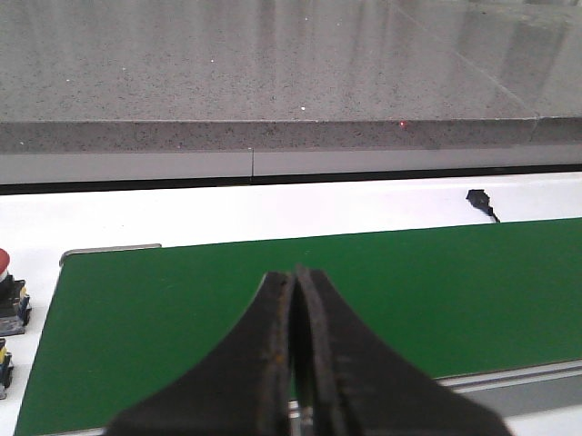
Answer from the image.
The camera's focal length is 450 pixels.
<question>The green conveyor belt at x=471, y=299 is on the left or the right of the end effector? Reply in plain English.</question>
<answer>Right, that's it.</answer>
<question>how far sideways is the red cap at x=5, y=258 from the tool tip
(in millimetres) Roughly is fine. Reply in plain English.</question>
<answer>From here, 224 millimeters left.</answer>
<question>how far forward must the claw go to be level with the red cap at x=5, y=258
(in millimetres) Roughly is fine. Reply in plain English.</question>
<answer>Something like 226 millimeters.</answer>
<question>Give me the depth of the green conveyor belt at x=471, y=299. (in millimetres) Roughly is fine. Reply in plain English.</question>
<answer>Looks like 370 millimeters.</answer>
